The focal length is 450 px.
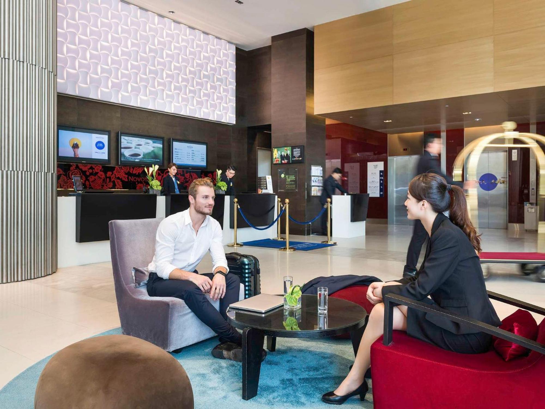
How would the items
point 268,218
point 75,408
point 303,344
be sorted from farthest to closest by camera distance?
point 268,218
point 303,344
point 75,408

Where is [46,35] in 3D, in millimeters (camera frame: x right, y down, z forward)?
(-2898, -2162, 5711)

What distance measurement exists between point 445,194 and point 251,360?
1303mm

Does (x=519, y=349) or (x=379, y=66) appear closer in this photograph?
(x=519, y=349)

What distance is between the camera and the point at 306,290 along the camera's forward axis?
11.1 ft

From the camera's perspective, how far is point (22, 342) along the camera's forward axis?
3232 mm

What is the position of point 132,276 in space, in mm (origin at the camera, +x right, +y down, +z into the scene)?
(-996, 514, 3182)

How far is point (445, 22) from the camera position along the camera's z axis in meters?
8.27

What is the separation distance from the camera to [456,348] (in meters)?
1.97

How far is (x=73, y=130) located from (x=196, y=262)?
617 cm

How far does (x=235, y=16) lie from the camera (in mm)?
9766

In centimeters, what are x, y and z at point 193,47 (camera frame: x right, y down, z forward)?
(-186, -367, 1045)

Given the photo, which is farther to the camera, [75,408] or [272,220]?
[272,220]

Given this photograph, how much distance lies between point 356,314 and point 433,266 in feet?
1.98

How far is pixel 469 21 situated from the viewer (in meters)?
8.01

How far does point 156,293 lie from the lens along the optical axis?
119 inches

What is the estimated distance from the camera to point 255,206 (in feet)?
31.4

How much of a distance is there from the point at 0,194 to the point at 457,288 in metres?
5.15

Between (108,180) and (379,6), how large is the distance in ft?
21.4

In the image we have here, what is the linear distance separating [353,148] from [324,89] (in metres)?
4.80

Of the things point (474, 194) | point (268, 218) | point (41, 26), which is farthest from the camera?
point (474, 194)

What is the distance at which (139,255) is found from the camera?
10.8 feet

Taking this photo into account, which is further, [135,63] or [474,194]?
[474,194]
